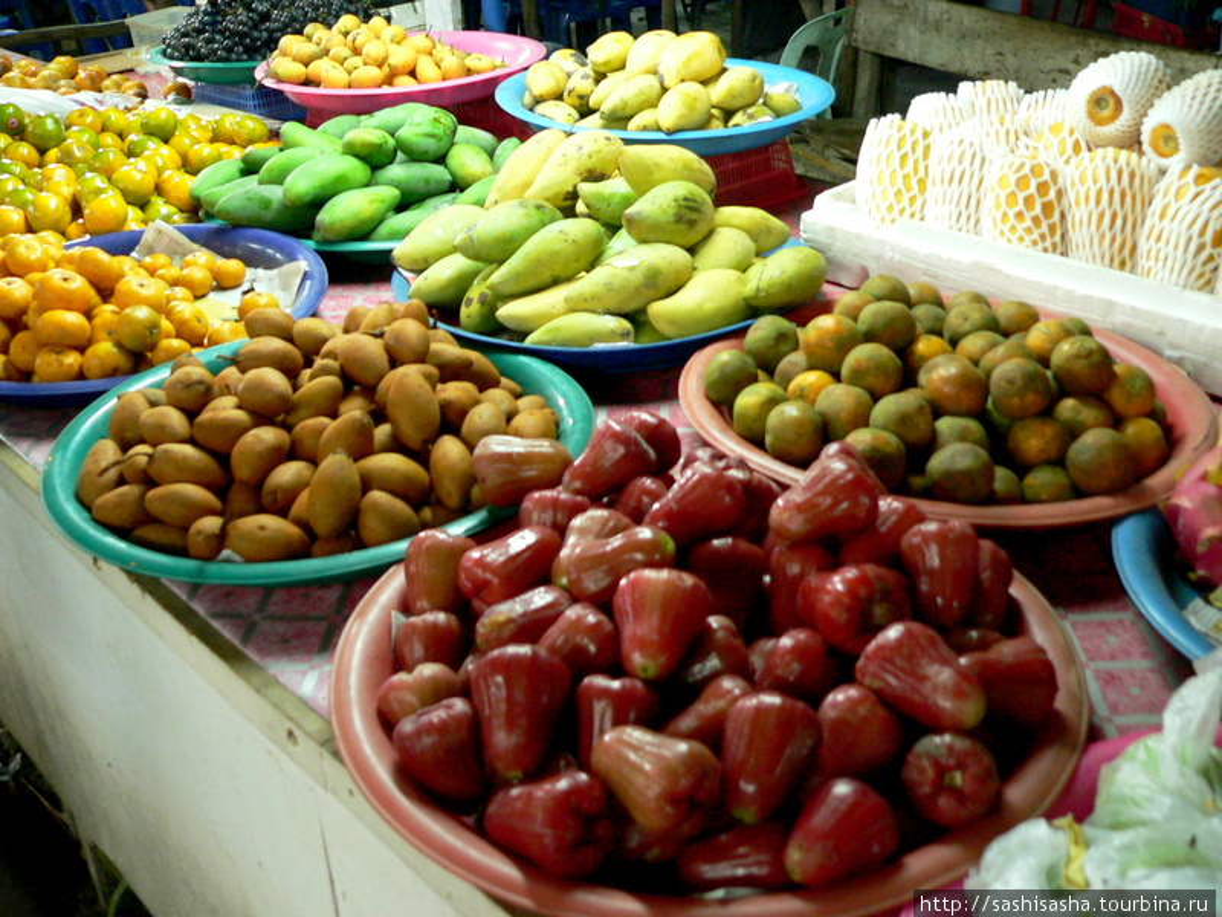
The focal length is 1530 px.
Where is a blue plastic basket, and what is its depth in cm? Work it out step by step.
Location: (251, 100)
Edges: (193, 89), (304, 112)
Size in the image = sqrt((304 - 193)^2 + (112 - 89)^2) = 113 px
Real size: about 17.8 cm
Depth = focal length * real size / size in the image = 1530 * 17.8 / 113 = 241.0 cm
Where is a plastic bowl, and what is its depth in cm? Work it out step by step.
Location: (272, 570)
Edges: (52, 520), (588, 437)
Size in the image = sqrt((588 - 52)^2 + (520 - 437)^2) = 542 px
Real size: about 43.7 cm
Depth = focal length * real size / size in the image = 1530 * 43.7 / 542 = 123.4 cm
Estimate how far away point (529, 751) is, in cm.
95.3
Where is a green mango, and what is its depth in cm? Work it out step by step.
Location: (550, 257)
Edges: (489, 288), (602, 228)
Size in the image = sqrt((602 - 489)^2 + (288 - 228)^2) = 128 px
Real size: about 12.0 cm
Depth = focal length * real size / size in the image = 1530 * 12.0 / 128 = 143.4 cm
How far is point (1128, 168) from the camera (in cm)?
136.7
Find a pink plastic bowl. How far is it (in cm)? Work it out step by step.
Location: (429, 90)
Edges: (265, 84), (546, 51)
Size in the image = sqrt((546 - 265)^2 + (84 - 51)^2) = 283 px
Real size: about 38.4 cm
Depth = focal length * real size / size in the image = 1530 * 38.4 / 283 = 207.6 cm
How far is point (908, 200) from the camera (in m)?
1.51
